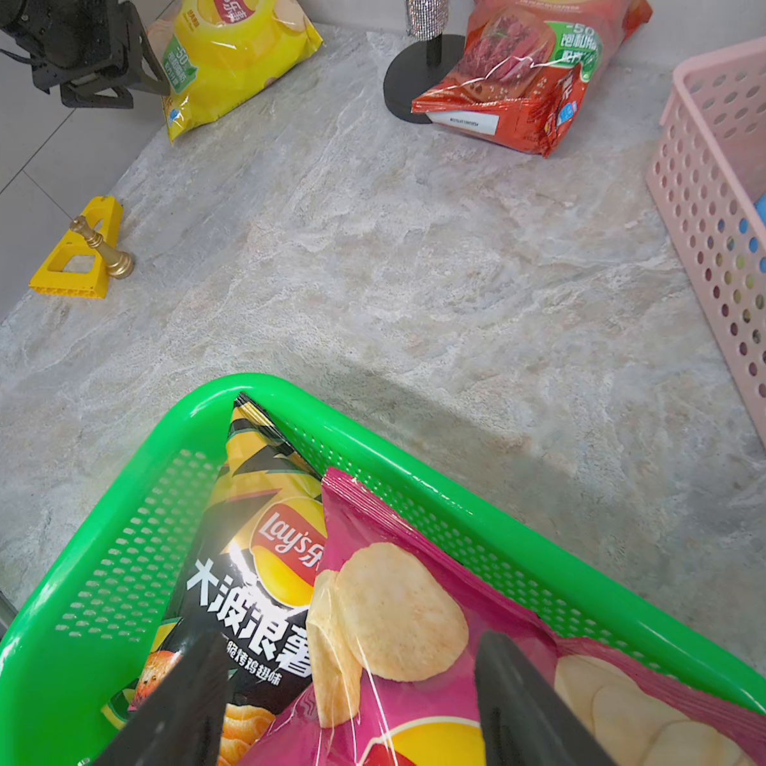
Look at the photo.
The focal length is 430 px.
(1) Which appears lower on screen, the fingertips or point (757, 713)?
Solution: Point (757, 713).
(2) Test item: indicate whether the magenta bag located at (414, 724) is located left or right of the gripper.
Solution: Right.
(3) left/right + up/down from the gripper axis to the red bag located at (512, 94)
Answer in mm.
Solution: Right by 133 mm; up by 147 mm.
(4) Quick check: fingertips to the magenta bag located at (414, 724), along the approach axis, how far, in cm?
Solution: ~3.0 cm.
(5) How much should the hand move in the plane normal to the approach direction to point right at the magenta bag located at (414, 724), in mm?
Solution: Right by 22 mm; down by 81 mm.
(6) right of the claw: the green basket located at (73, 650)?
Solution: Nope.
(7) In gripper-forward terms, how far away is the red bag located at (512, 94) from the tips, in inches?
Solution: ~14.8 in.
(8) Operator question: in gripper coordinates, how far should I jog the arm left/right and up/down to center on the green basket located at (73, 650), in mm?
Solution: Left by 181 mm; down by 167 mm.
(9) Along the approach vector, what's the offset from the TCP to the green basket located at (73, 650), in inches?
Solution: ~4.6 in.
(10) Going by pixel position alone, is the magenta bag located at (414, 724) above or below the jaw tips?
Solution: Below.
